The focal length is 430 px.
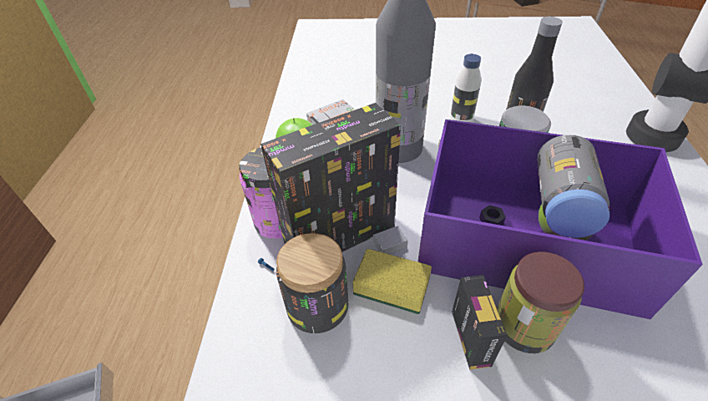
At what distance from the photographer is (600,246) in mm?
483

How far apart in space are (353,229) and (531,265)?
242 mm

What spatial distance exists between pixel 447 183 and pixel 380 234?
6.67 inches

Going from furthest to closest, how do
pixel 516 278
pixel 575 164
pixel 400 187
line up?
1. pixel 400 187
2. pixel 575 164
3. pixel 516 278

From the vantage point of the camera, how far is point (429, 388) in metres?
0.498

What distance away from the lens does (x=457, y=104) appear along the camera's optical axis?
807 millimetres

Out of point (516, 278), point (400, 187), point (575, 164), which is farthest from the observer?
point (400, 187)

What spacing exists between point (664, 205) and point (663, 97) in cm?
27.5

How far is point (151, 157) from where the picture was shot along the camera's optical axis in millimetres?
2183

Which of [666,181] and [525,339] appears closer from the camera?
[525,339]

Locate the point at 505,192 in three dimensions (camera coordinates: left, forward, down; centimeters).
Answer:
(-24.8, 70.7, -1.3)

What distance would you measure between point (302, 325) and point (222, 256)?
4.258 ft

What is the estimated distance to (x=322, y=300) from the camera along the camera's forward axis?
1.609ft

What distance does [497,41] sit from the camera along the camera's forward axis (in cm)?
107.0

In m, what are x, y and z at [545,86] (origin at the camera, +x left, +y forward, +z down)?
(-0.299, 0.672, -0.178)

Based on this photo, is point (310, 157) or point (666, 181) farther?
point (666, 181)

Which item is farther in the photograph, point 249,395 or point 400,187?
point 400,187

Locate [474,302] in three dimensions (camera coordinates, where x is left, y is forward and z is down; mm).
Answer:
(-135, 482, 114)

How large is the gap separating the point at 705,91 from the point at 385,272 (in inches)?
23.08

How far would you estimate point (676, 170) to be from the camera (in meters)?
0.734

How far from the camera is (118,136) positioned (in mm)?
2312

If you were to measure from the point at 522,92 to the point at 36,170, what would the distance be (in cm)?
226.1

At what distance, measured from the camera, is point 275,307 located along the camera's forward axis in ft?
1.891
